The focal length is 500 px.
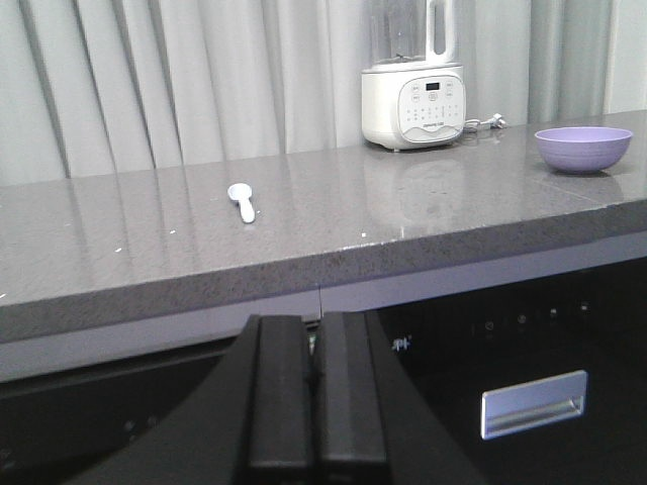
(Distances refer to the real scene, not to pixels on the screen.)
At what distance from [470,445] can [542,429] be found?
0.116 metres

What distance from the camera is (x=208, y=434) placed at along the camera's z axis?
0.075 metres

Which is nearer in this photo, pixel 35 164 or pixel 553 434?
pixel 553 434

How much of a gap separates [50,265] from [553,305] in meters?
0.639

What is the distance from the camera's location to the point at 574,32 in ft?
4.231

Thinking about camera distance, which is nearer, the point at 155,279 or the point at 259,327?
the point at 259,327

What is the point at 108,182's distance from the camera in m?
1.020

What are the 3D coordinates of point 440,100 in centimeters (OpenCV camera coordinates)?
(26.1, -24.7, 101.8)

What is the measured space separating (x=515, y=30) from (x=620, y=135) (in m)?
0.542

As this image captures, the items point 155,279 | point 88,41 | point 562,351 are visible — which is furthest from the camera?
point 88,41

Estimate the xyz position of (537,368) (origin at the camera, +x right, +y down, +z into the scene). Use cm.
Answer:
(31.1, 20.2, 69.6)

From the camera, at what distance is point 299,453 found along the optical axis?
0.077 metres

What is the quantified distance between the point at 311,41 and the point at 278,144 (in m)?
0.243

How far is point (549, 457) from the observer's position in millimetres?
750

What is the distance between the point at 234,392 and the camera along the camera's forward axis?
0.289 ft

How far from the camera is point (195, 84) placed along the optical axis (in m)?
1.090

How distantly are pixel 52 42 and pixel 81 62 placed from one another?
2.46 inches

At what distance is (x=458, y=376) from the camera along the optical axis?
2.195 ft

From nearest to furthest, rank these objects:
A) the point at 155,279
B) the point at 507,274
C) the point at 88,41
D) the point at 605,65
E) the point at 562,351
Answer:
the point at 155,279
the point at 507,274
the point at 562,351
the point at 88,41
the point at 605,65

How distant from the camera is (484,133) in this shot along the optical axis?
1185 mm

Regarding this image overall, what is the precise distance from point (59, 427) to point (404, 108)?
0.793 meters

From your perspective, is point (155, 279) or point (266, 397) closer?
point (266, 397)

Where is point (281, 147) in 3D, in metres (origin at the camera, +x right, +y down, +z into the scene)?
(-0.071, -0.178, 1.184)
